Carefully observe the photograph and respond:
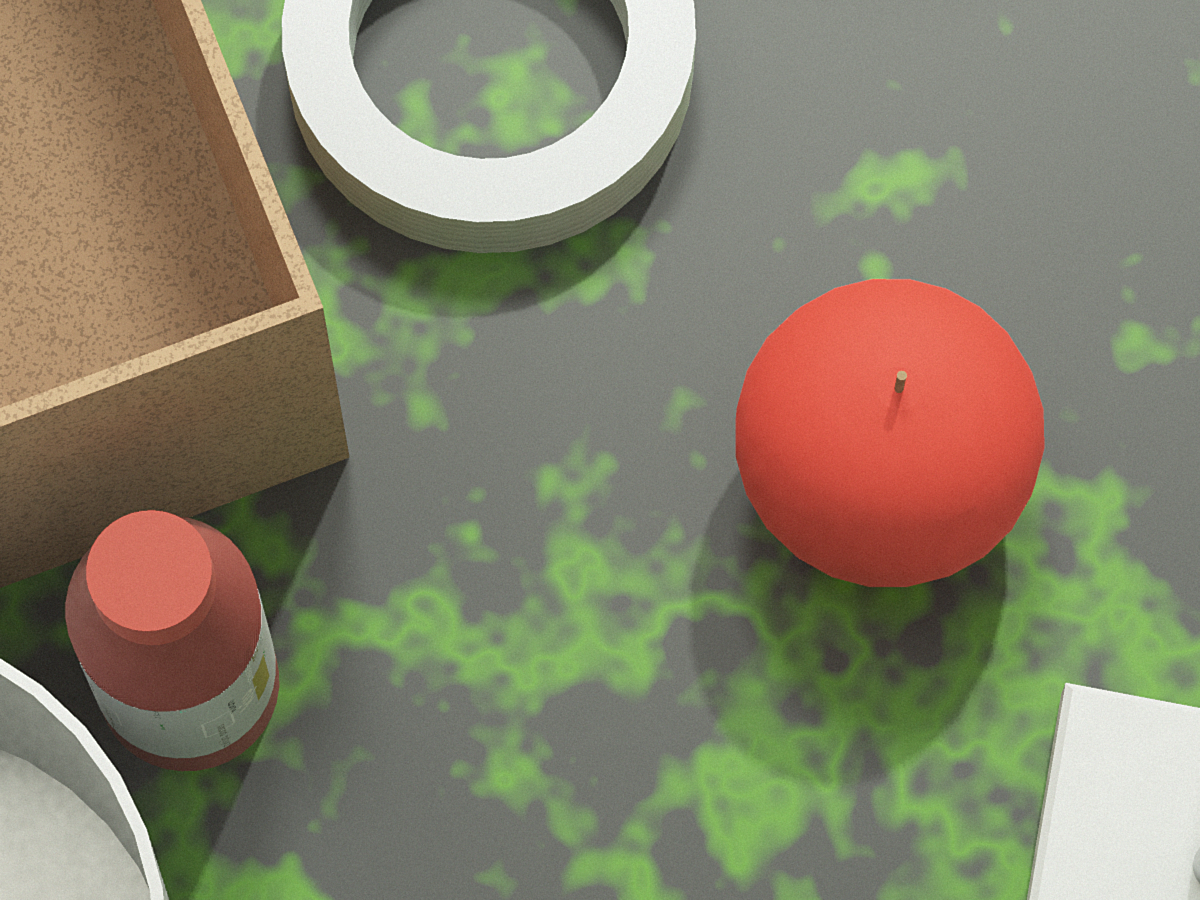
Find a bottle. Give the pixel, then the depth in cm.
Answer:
(173, 640), 102.7 cm

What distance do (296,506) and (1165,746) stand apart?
0.238m

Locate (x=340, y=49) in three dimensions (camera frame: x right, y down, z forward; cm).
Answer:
(-7.0, -10.8, 115.1)

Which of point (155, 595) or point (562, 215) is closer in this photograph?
point (155, 595)

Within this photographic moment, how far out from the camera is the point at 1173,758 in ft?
3.613

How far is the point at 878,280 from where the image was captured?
1.100 meters

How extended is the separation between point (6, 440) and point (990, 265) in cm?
28.5

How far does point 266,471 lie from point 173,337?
5.0cm

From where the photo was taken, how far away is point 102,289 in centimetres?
115.2

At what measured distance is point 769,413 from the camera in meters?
1.081

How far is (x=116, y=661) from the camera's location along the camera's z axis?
1037 millimetres

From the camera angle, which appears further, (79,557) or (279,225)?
(79,557)

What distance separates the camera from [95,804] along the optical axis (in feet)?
3.586

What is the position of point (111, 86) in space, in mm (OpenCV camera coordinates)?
(-134, -100, 1170)

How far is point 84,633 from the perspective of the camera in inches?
40.99

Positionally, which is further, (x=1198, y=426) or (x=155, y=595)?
(x=1198, y=426)

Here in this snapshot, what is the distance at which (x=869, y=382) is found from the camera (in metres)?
1.070

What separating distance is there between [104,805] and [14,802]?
0.140 feet
